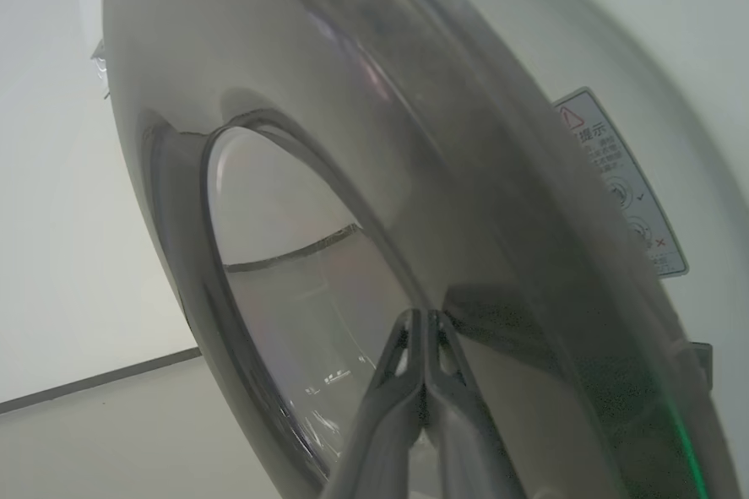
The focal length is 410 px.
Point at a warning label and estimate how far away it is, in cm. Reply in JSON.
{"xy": [621, 179], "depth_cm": 16.6}
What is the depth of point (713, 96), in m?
0.129
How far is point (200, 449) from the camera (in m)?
1.141
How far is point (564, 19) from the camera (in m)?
0.152
